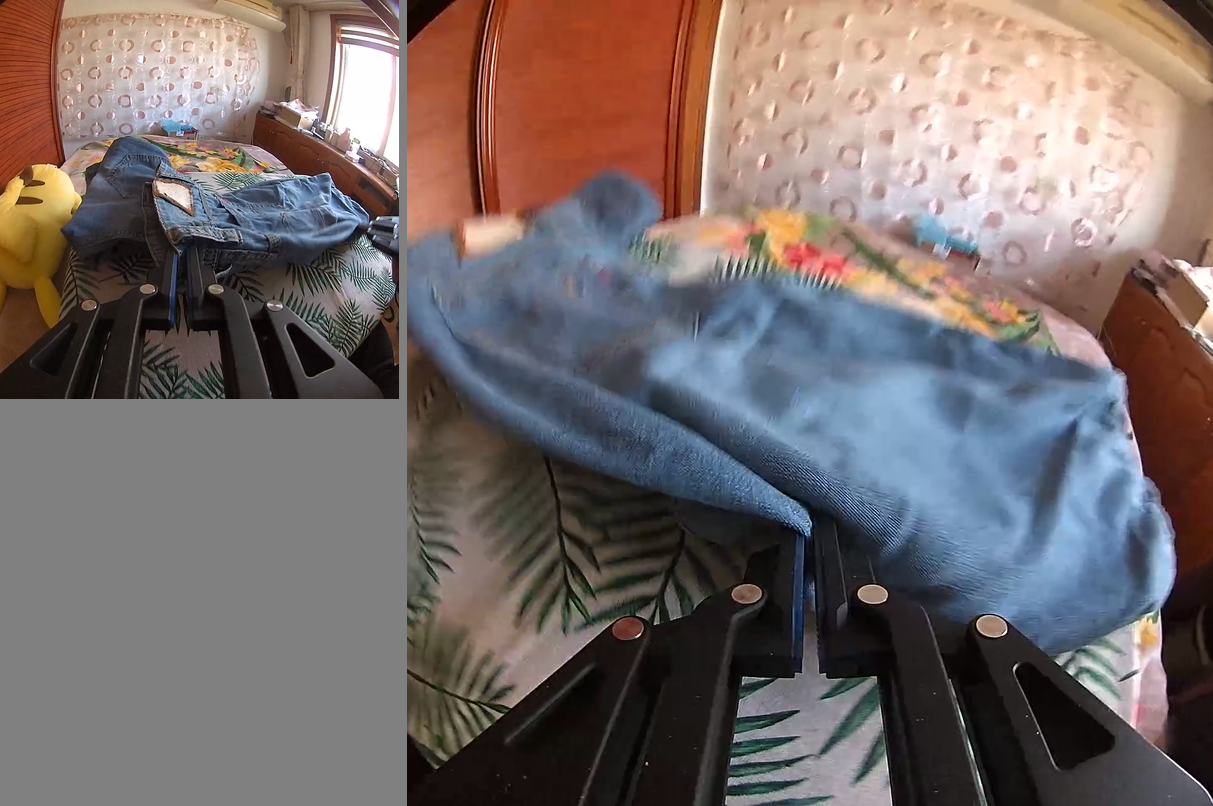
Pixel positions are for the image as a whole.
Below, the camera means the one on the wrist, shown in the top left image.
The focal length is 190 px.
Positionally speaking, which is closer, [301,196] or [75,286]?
[75,286]

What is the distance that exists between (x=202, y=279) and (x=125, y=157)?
31.1 cm

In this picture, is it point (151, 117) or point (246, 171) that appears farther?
point (151, 117)

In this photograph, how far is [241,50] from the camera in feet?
5.24

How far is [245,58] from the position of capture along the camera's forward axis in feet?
5.45

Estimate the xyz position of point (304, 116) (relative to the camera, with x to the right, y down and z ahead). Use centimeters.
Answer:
(106.1, -82.0, 154.6)

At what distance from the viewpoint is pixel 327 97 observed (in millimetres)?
1442

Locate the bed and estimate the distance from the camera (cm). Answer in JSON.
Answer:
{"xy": [324, 285], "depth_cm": 22.0}

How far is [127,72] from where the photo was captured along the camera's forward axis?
1470 mm

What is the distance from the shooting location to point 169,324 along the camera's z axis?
0.205ft

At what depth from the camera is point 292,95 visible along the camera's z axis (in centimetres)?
176.3

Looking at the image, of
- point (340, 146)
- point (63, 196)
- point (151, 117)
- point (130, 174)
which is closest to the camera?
point (130, 174)

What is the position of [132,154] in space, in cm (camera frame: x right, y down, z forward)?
(-12.8, -9.0, 34.6)

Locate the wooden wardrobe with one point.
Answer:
[12, 101]

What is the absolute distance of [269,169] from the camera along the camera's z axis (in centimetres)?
121.4

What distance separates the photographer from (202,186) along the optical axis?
0.40 m

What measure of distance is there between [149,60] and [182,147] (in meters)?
1.09

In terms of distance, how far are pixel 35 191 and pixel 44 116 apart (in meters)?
0.63

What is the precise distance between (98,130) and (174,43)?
1.22 meters
